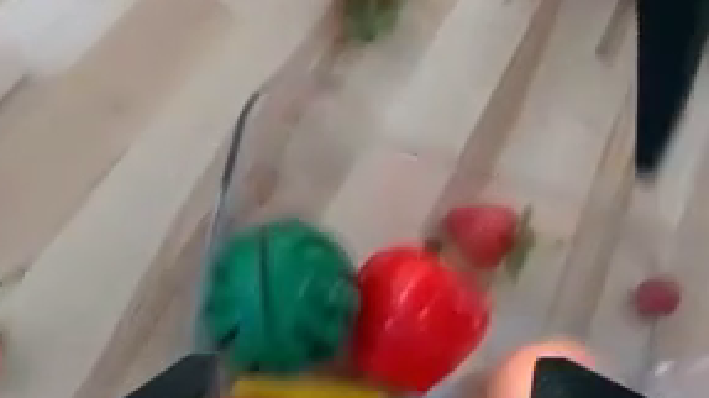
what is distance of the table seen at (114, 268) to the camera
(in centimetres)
32.6 cm
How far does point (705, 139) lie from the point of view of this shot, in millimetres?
508 mm
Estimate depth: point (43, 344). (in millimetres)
301 mm
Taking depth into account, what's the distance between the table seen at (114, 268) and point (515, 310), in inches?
7.6 in
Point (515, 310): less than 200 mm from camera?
no
